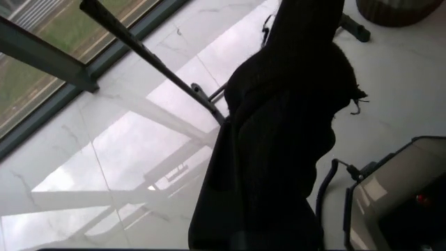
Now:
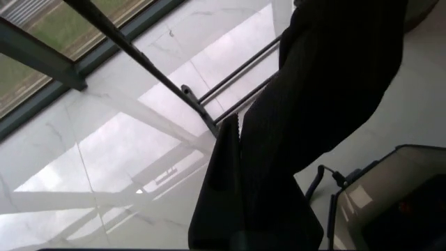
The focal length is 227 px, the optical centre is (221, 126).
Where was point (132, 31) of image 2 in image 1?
[141, 31]
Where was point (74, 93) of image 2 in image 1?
[87, 95]
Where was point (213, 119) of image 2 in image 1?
[224, 116]
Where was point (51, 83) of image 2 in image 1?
[65, 86]
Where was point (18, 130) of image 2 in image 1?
[35, 133]
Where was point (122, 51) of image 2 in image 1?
[131, 52]
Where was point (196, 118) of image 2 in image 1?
[206, 114]
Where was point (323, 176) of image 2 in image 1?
[337, 169]
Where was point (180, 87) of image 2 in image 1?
[190, 85]
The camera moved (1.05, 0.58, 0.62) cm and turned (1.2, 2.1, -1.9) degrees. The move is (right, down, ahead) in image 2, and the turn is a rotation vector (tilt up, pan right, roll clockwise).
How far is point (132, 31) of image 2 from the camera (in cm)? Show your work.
Same point in image 1: (141, 31)
Lens distortion: small
With the camera's turn undone = (141, 31) rotated by (-1.2, -2.1, 1.9) degrees = (135, 33)
Shift in x = 135 - 132 = 3 px, too small to triangulate
Depth ≈ 123.9 cm
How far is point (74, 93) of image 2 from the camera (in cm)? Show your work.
Same point in image 1: (87, 95)
Lens distortion: small
With the camera's turn undone = (87, 95) rotated by (-1.2, -2.1, 1.9) degrees = (77, 95)
Shift in x = 77 - 74 = 3 px, too small to triangulate
Depth ≈ 128.4 cm
